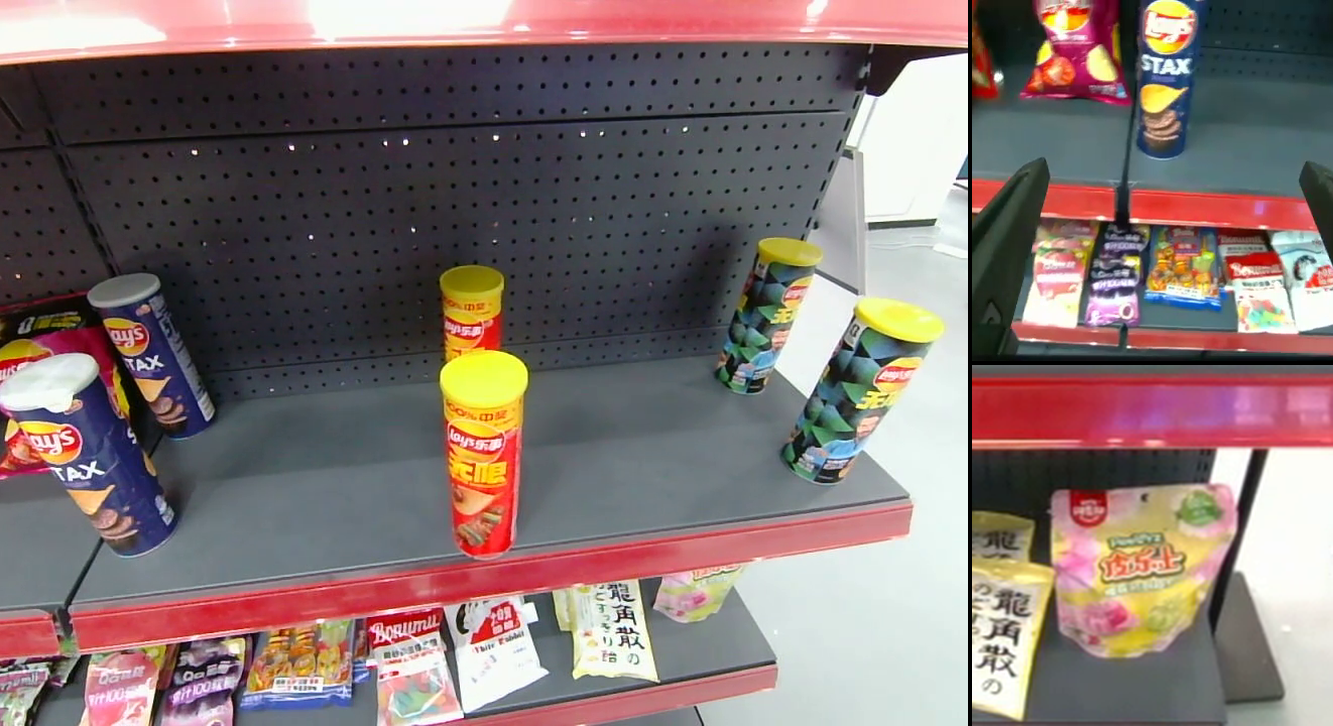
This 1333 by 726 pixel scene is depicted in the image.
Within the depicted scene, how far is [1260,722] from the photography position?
1451 mm

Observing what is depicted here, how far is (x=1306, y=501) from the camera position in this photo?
1782 mm

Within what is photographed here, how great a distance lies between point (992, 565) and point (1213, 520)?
0.276m

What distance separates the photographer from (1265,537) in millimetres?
1706

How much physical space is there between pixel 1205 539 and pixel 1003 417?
34.0cm

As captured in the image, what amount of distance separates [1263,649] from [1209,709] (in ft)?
2.339

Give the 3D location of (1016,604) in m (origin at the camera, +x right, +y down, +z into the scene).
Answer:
(-0.156, 0.068, 0.794)

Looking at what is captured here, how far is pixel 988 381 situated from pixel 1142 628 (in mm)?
434

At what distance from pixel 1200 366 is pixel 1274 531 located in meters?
1.331

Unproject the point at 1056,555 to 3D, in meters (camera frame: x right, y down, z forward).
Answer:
(-0.094, 0.010, 0.686)

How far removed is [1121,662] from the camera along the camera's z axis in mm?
800

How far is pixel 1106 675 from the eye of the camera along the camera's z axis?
78.4 cm

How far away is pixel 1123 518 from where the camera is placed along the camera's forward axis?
676mm

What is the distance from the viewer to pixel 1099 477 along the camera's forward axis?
895 mm

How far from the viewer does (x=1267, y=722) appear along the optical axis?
1.453 meters

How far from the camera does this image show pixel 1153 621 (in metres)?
0.776

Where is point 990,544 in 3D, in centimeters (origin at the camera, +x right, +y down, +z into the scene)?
(-19.7, -0.1, 84.4)

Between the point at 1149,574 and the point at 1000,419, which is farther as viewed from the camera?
the point at 1149,574

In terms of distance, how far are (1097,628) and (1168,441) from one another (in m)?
0.378
